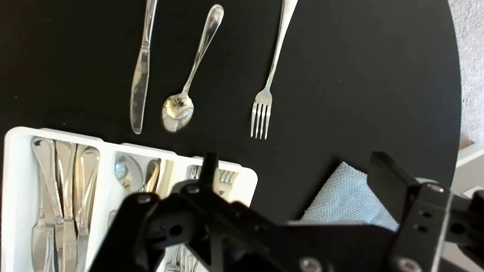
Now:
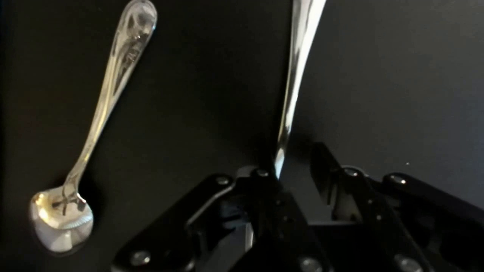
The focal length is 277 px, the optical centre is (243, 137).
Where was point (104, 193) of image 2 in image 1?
[195, 100]
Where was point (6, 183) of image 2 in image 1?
[150, 96]
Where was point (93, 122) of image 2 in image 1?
[193, 64]
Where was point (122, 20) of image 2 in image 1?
[208, 16]
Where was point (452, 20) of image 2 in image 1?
[353, 13]
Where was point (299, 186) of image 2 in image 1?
[287, 95]
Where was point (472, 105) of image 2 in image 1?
[365, 53]
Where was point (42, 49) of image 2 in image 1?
[173, 30]
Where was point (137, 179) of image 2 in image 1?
[211, 93]
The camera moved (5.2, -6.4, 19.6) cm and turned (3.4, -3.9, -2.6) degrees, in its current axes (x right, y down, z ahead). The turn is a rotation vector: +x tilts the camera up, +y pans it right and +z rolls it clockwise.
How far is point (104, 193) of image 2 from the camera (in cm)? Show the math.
In image 1: (195, 100)
Lens distortion: small
Without the rotation = (195, 100) rotated by (-3.4, 3.9, 2.6) degrees = (216, 115)
Parallax in x = 216 − 104 = 112 px
Pixels from centre = 216 − 243 = -27 px
Depth = (focal length × move right − pixels from centre × move ahead) ÷ parallax = (277 × 5.2 − (-27) × 19.6) ÷ 112 = (1440.4 − (-529.2)) ÷ 112 = 1969.6 ÷ 112 = 17.6 cm
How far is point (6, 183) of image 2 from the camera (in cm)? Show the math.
In image 1: (150, 96)
Lens distortion: small
Without the rotation = (150, 96) rotated by (-3.4, 3.9, 2.6) degrees = (173, 110)
Parallax in x = 173 − 6 = 167 px
Pixels from centre = 173 − 243 = -70 px
Depth = (focal length × move right − pixels from centre × move ahead) ÷ parallax = (277 × 5.2 − (-70) × 19.6) ÷ 167 = (1440.4 − (-1372)) ÷ 167 = 2812.4 ÷ 167 = 16.8 cm
